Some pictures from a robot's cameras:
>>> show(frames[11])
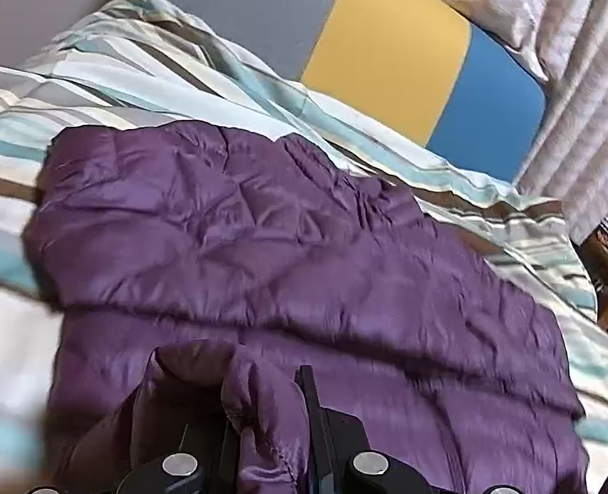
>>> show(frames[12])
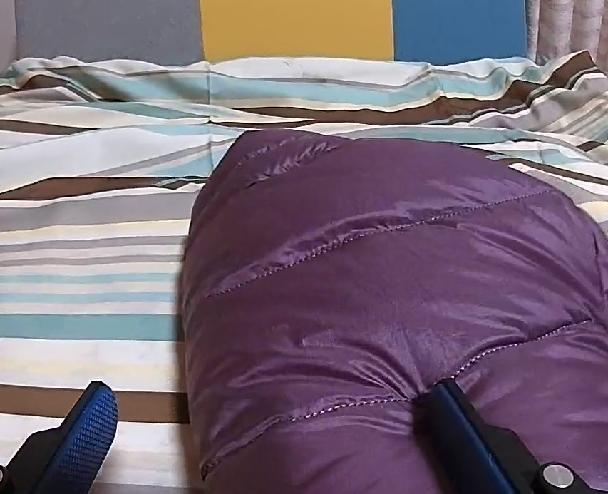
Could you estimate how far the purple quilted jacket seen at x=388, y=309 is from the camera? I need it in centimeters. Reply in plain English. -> The depth is 13.8 cm.
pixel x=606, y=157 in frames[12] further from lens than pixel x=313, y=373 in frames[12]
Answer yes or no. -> yes
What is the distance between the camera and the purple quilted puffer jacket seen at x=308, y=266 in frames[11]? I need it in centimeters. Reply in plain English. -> The depth is 29.4 cm.
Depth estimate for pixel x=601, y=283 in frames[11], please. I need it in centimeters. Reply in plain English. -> I'd estimate 163.3 cm.
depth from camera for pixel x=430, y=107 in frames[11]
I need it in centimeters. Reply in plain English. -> About 107.9 cm from the camera.
